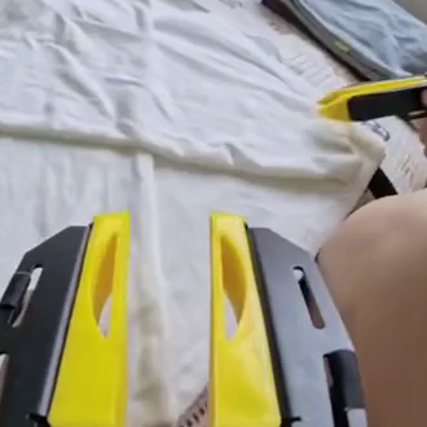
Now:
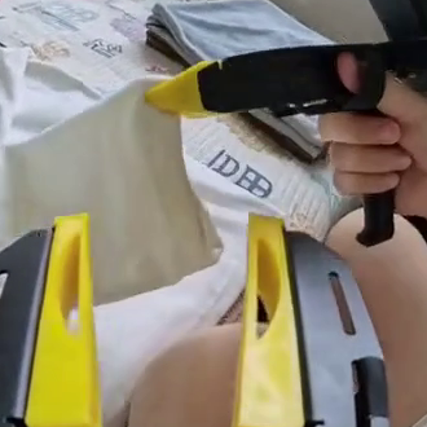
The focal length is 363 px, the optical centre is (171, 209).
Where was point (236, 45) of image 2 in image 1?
[347, 15]
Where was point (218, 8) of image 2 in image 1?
out of view
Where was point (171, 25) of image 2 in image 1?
out of view
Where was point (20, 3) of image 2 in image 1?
out of view
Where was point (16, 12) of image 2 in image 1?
out of view
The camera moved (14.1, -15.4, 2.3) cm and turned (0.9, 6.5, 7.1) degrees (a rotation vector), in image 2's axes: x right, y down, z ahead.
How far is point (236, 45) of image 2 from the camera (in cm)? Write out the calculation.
Same point in image 1: (347, 15)
Lens distortion: too large to triangulate
Depth ~ 91.0 cm
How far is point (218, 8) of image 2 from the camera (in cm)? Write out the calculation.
Same point in image 1: out of view, so can't triangulate
Depth ~ 97.4 cm
